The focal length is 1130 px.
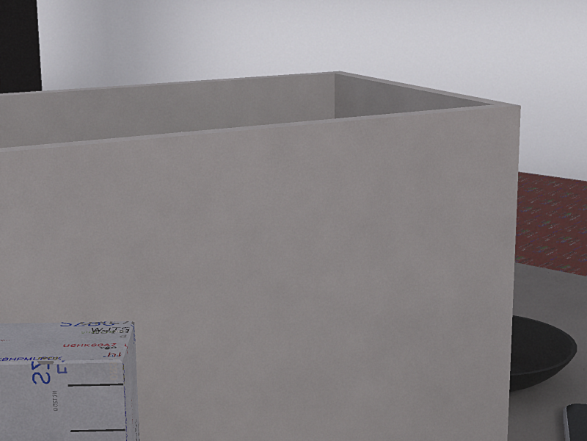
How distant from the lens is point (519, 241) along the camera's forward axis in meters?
4.389

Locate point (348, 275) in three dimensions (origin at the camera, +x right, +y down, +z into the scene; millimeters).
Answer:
(29, 29, 595)

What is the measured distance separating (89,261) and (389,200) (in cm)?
16.4

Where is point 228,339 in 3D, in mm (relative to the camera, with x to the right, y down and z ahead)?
(-33, 60, 569)

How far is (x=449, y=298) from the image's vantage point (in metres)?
0.629

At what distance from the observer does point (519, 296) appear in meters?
1.011

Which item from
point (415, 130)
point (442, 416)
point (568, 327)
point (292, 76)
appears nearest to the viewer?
point (415, 130)

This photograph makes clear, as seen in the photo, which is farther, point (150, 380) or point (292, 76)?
point (292, 76)

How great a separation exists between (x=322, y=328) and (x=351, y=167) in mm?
86

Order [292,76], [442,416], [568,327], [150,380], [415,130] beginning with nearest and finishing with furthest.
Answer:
[150,380], [415,130], [442,416], [292,76], [568,327]

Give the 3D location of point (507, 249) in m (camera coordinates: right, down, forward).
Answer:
(0.121, 0.016, 0.641)

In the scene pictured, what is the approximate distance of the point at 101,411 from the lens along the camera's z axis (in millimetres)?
379

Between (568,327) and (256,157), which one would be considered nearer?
(256,157)

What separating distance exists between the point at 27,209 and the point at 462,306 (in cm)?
25.4

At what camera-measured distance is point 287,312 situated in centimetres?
58.2

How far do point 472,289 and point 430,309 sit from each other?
29 millimetres

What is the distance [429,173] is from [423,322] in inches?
3.29

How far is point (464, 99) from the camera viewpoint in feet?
2.143

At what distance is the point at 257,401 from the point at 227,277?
7.1 cm

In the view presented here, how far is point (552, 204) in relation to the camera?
499.4cm

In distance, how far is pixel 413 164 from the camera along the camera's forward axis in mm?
599

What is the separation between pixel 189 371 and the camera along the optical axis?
563mm
